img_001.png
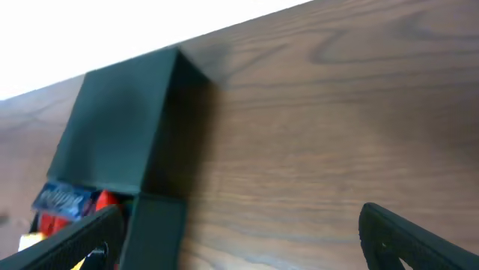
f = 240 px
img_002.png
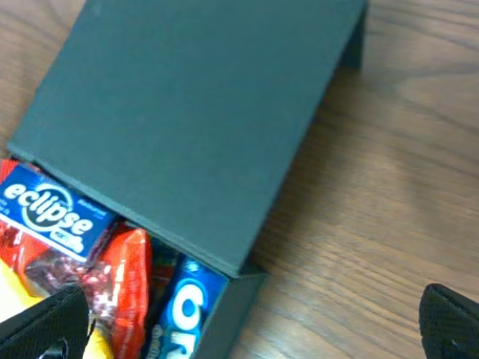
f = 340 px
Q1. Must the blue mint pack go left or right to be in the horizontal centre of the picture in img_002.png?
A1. Right.

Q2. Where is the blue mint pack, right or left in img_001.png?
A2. Left.

